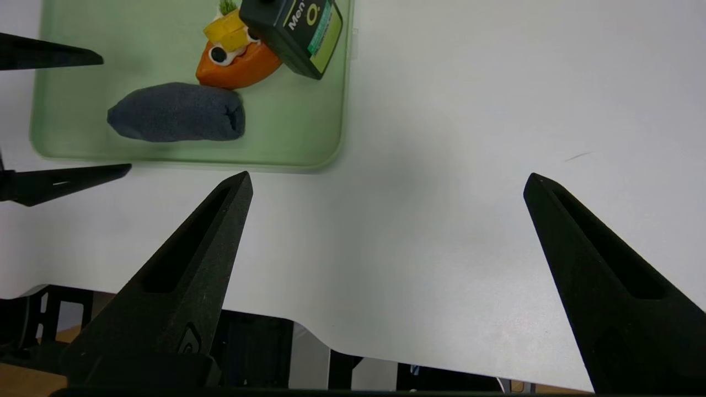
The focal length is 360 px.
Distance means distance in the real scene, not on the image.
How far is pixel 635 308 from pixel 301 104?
0.32m

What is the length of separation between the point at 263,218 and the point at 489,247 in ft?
0.69

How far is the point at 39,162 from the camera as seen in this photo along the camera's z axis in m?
0.42

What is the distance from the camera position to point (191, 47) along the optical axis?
0.38 meters

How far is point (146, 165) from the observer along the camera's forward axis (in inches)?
15.29

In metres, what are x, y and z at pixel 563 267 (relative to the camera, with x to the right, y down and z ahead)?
(0.053, 0.017, 0.091)

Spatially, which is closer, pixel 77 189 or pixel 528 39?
pixel 77 189

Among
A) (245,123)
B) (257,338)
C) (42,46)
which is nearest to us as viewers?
(42,46)

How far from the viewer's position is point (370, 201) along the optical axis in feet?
1.08

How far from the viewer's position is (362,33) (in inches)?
13.49

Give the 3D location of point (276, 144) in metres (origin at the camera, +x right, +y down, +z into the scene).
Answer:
(-0.079, -0.056, 0.354)

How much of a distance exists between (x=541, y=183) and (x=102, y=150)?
1.494ft

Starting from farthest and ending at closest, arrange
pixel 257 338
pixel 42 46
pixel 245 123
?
pixel 257 338 > pixel 245 123 > pixel 42 46

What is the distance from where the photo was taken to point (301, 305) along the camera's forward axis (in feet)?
1.11

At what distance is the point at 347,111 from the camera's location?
341 millimetres

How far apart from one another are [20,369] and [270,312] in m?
0.49

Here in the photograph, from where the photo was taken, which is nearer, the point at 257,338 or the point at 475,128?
the point at 475,128

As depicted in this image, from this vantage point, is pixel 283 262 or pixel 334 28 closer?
pixel 334 28

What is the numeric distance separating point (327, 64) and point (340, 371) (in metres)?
0.31

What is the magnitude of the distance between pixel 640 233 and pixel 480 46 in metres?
0.20

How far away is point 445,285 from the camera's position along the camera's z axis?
0.31m

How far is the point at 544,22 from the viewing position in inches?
12.08

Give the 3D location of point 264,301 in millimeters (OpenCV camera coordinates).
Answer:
(-89, 98, 348)
